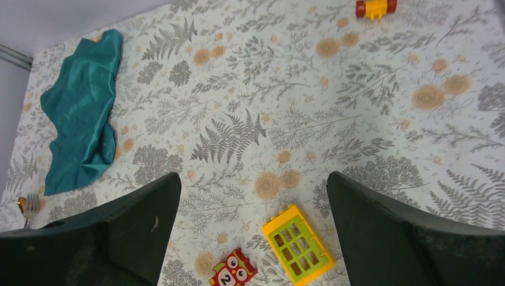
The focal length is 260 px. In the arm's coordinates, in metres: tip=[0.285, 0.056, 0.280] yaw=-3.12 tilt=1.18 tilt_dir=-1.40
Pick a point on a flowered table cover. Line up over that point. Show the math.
Flowered table cover: at (279, 92)
Going straight down, the gripper lands at: (318, 203)
Offset right in the picture ≈ -0.054 m
Offset up in the picture ≈ 0.200 m
Picture right, in the arm's axes = (cos(yaw), sin(yaw)) = (cos(-3.12), sin(-3.12)) = (-1.000, -0.022)
Picture up, in the arm's axes = (-sin(yaw), cos(yaw)) = (0.022, -1.000)
Move = offset right × picture right + offset up × picture up = -0.054 × (-1.000, -0.022) + 0.200 × (0.022, -1.000) = (0.058, -0.199) m
Target = tip + move = (0.285, 0.056) + (0.058, -0.199) = (0.343, -0.143) m
Length of the move = √(0.058² + (-0.199)²) = 0.207 m
Lined up already (within 0.02 m)? 0.207 ≥ 0.02, so no
